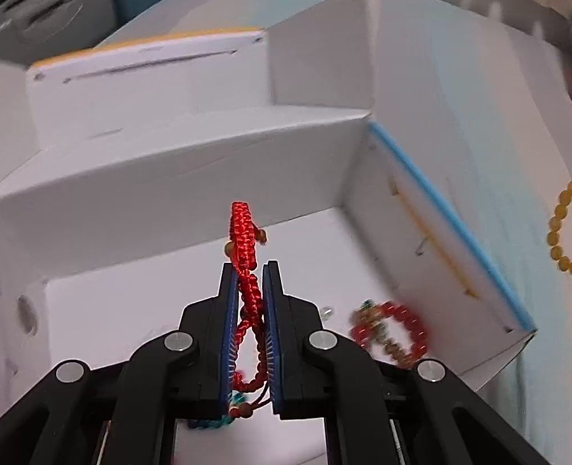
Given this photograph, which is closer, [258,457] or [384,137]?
[258,457]

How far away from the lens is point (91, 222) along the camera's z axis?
25.2cm

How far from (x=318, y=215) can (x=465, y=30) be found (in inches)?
33.83

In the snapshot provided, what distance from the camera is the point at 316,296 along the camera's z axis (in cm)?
31.9

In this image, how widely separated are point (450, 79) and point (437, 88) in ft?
0.235

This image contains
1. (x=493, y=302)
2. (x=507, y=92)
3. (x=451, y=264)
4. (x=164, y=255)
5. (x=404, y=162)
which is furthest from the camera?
(x=507, y=92)

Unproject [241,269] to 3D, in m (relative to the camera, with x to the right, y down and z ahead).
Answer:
(-0.015, 0.013, 0.117)

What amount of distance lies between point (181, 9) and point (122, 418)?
0.892 metres

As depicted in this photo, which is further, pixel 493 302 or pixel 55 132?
pixel 55 132

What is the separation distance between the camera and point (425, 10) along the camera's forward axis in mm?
838

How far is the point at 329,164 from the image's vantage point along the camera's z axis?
0.324 metres

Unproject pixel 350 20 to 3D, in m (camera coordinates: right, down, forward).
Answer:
(0.066, -0.195, 0.279)

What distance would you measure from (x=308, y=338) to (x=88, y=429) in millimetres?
54

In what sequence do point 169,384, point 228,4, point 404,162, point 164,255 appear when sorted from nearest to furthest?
1. point 169,384
2. point 404,162
3. point 164,255
4. point 228,4

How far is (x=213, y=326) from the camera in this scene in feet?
0.285

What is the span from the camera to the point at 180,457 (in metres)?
0.218

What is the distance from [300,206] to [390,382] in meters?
0.290

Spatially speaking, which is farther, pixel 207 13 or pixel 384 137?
pixel 207 13

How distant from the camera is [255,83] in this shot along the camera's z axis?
46.6 cm

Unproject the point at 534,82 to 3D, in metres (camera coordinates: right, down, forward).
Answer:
(0.703, -0.380, 0.714)

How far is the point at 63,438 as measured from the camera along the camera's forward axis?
0.145 feet

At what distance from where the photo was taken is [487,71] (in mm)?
690

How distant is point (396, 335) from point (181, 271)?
207 millimetres
